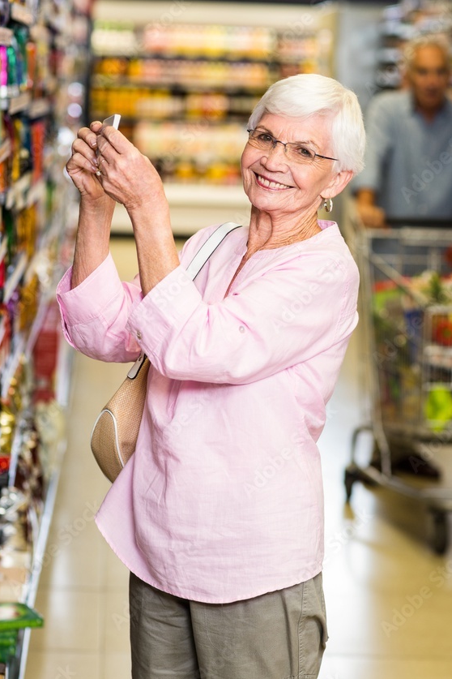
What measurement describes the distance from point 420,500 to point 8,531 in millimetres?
1716

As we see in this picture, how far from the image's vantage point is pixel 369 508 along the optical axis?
4.46 meters

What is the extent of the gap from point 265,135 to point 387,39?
9.32m

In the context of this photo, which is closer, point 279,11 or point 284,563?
point 284,563

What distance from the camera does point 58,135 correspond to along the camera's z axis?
18.3 feet

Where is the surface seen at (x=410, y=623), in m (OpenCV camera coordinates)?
(0.64, 0.98, 3.45)

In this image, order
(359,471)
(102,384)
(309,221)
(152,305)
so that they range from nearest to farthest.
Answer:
1. (152,305)
2. (309,221)
3. (359,471)
4. (102,384)

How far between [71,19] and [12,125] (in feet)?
12.4

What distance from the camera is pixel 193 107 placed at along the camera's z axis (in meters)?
11.3

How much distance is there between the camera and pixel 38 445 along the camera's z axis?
375cm

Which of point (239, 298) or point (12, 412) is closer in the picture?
point (239, 298)

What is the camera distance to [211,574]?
175 centimetres

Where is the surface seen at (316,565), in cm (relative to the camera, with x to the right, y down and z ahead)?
(17, 41, 182)

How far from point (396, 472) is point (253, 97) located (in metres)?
7.47

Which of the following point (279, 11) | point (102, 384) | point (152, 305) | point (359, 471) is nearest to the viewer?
point (152, 305)

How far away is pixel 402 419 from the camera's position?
407 centimetres

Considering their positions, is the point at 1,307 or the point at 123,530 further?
the point at 1,307

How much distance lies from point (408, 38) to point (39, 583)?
763 cm

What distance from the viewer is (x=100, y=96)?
1123 cm

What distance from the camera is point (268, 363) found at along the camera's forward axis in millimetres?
1654

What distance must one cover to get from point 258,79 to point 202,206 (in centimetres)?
160

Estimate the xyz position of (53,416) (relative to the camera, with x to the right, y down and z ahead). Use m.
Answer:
(-0.79, 0.35, 4.49)

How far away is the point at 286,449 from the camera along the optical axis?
1749mm
